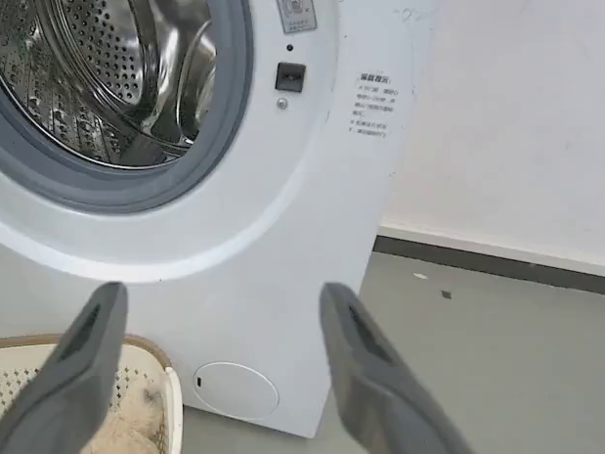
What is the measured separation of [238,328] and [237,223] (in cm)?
13.1

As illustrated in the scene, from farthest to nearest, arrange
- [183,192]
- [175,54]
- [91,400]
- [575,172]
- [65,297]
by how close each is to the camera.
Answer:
[575,172] > [175,54] > [65,297] > [183,192] > [91,400]

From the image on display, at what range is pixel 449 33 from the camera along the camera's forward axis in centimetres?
84.2

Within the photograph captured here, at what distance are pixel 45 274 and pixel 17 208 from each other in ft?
0.280

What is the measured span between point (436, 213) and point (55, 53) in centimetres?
77.0

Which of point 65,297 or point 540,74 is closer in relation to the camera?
point 65,297

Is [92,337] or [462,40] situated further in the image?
[462,40]

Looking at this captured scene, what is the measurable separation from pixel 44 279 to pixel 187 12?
0.470 meters

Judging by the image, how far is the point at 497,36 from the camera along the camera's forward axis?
33.24 inches

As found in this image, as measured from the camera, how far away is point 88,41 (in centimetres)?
79.7

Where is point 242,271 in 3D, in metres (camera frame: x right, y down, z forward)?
(-0.062, 0.046, 0.496)

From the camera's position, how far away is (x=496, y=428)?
2.427ft

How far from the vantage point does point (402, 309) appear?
94.0 centimetres

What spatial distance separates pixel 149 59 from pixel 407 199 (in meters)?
0.553

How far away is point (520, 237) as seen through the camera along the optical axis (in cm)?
102.2

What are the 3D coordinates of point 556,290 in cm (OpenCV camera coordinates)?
(51.1, 13.2, 106.4)

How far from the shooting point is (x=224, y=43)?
396mm

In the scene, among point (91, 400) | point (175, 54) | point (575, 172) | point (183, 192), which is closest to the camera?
point (91, 400)

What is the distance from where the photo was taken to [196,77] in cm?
79.1

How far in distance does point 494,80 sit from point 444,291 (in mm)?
392

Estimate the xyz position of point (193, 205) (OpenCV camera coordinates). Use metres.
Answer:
(-0.112, -0.022, 0.483)

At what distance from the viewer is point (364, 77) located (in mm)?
383

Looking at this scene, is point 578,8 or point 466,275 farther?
point 466,275
